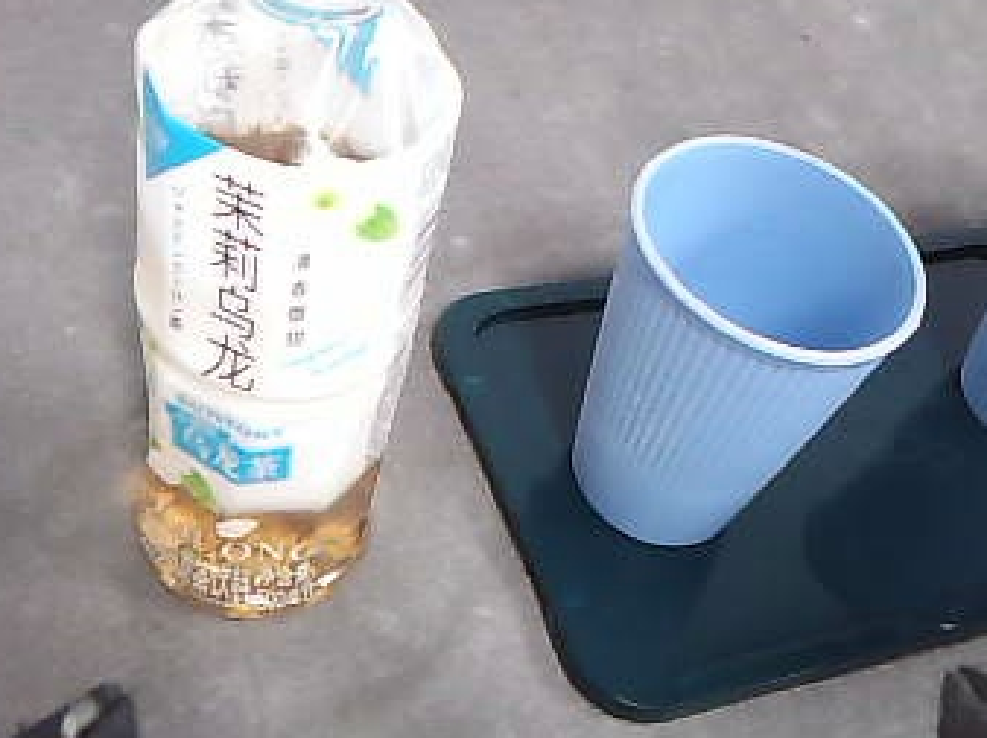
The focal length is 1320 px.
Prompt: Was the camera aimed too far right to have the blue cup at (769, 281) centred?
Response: no

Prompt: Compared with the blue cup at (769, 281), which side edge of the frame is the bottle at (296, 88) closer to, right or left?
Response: left

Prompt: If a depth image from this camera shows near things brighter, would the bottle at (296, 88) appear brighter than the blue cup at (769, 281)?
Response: yes

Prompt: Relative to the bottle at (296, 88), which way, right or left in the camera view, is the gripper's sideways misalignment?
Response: right

